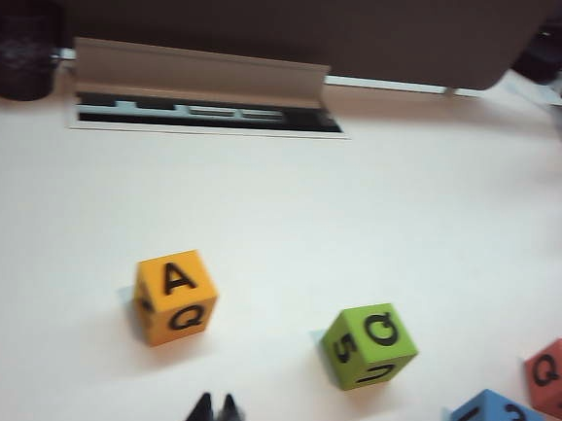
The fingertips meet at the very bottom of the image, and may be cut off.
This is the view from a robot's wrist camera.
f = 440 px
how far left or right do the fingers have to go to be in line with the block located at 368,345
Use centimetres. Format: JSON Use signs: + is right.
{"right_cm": 9.5}
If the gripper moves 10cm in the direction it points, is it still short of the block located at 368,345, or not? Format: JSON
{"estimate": true}
